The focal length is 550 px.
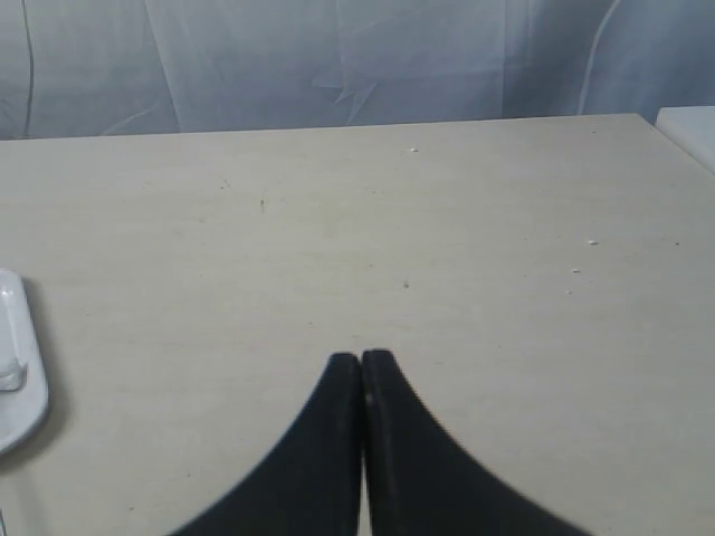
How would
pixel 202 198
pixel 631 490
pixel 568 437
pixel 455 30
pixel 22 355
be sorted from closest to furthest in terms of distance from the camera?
pixel 631 490 → pixel 568 437 → pixel 22 355 → pixel 202 198 → pixel 455 30

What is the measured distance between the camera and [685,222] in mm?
474

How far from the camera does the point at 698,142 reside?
0.58m

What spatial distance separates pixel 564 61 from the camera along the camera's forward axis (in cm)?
75.5

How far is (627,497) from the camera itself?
276 mm

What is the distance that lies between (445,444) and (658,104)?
33.38 inches

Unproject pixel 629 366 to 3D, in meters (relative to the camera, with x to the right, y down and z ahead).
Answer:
(0.170, 0.076, 0.346)

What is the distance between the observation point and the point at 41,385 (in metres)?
0.34

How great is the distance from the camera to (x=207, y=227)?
49.8 cm

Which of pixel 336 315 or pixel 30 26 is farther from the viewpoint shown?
pixel 30 26

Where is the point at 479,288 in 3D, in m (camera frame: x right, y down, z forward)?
(0.093, 0.032, 0.413)

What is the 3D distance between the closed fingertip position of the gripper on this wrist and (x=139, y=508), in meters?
0.22

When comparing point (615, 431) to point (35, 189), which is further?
point (35, 189)

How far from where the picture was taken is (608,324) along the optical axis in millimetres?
377

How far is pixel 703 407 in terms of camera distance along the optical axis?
0.32 meters

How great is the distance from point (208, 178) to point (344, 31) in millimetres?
302

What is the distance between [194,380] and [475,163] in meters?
0.37

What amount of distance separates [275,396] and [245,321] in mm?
75

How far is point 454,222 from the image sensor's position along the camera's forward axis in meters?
0.49

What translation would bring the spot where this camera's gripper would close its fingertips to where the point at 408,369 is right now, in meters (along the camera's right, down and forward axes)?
(0.031, 0.045, 0.230)

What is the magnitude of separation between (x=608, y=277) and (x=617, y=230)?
0.229ft

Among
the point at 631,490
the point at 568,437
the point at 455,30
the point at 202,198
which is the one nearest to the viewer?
the point at 631,490

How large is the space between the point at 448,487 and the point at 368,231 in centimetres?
41.5

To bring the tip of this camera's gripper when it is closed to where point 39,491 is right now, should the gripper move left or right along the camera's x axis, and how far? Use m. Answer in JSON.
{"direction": "left", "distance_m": 0.167}

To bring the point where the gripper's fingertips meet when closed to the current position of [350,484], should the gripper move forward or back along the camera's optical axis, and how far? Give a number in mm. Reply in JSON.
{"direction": "back", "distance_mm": 50}

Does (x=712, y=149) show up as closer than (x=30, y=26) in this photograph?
Yes

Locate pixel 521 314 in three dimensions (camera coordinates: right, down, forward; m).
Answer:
(0.116, 0.048, 0.388)
